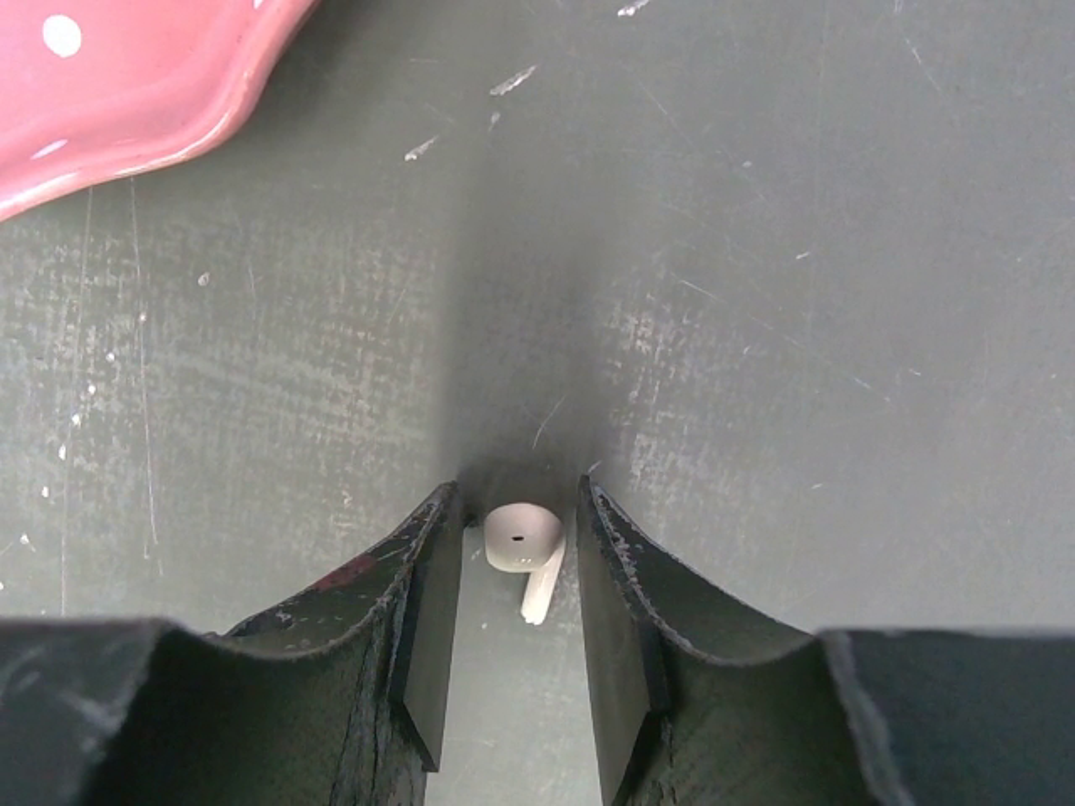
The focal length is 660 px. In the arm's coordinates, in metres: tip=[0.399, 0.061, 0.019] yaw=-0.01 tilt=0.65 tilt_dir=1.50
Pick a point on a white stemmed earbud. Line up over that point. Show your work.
White stemmed earbud: pixel (524, 533)
Spot straight below the gripper: (520, 497)
Error right in the image ≈ 0.001 m
Error up in the image ≈ -0.006 m
Image right, in the arm's axes = (cos(yaw), sin(yaw)) = (cos(-0.01), sin(-0.01)) = (1.000, -0.010)
Image up, in the arm's axes = (-sin(yaw), cos(yaw)) = (0.010, 1.000)
Move = error right · image right + error up · image up = 0.001 · (1.000, -0.010) + (-0.006) · (0.010, 1.000) = (0.001, -0.006) m
Goal = tip + move = (0.399, 0.061) + (0.001, -0.006) = (0.400, 0.055) m
Distance to move = √(0.001² + (-0.006)²) = 0.006 m
Already lined up (within 0.02 m)? 0.006 < 0.02, so yes
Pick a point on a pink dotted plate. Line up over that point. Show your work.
Pink dotted plate: pixel (118, 88)
Spot straight below the gripper: (520, 497)
Error right in the image ≈ -0.073 m
Error up in the image ≈ 0.082 m
Image right, in the arm's axes = (cos(yaw), sin(yaw)) = (cos(-0.01), sin(-0.01)) = (1.000, -0.010)
Image up, in the arm's axes = (-sin(yaw), cos(yaw)) = (0.010, 1.000)
Move = error right · image right + error up · image up = -0.073 · (1.000, -0.010) + 0.082 · (0.010, 1.000) = (-0.072, 0.083) m
Goal = tip + move = (0.399, 0.061) + (-0.072, 0.083) = (0.327, 0.144) m
Distance to move = √((-0.072)² + 0.083²) = 0.110 m
Already lined up (within 0.02 m)? 0.110 ≥ 0.02, so no
